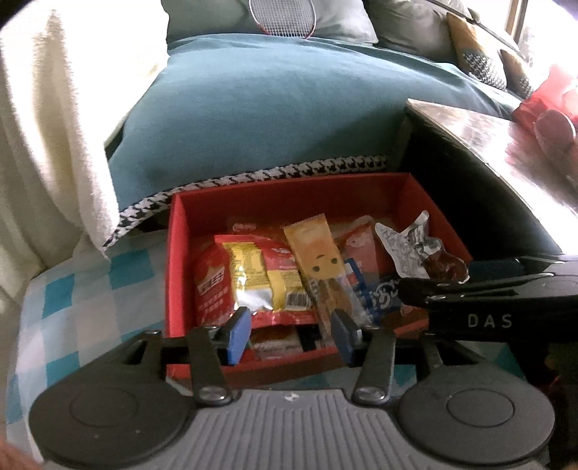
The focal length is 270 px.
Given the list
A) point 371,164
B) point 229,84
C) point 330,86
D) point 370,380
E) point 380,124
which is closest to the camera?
point 370,380

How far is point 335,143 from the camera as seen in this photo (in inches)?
11.48

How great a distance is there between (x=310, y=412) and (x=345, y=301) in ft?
0.56

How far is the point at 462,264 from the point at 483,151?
13.1 centimetres

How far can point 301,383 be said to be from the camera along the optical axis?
0.21 meters

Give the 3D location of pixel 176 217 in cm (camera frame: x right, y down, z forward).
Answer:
(-10.7, -3.1, 23.7)

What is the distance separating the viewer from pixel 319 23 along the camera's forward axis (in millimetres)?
581

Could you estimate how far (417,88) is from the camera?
32.0 cm

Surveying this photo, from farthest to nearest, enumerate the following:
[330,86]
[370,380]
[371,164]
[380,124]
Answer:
[371,164], [380,124], [330,86], [370,380]

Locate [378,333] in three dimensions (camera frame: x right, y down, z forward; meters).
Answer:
(0.035, 0.032, 0.098)

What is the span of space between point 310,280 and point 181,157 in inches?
6.56

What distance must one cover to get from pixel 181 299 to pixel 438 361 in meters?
0.19

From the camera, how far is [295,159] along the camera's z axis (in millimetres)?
280

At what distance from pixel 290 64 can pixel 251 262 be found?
0.28 metres

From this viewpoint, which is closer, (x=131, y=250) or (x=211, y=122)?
(x=211, y=122)

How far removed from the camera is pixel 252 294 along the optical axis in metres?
0.20

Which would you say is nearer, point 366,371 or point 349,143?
point 366,371

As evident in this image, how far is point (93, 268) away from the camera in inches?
10.14

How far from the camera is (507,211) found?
0.20 metres

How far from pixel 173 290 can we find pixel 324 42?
25.46 inches

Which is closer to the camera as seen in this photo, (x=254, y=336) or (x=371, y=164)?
(x=254, y=336)

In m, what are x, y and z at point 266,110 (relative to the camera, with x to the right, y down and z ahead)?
(-0.023, -0.141, 0.244)

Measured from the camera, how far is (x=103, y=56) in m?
0.16
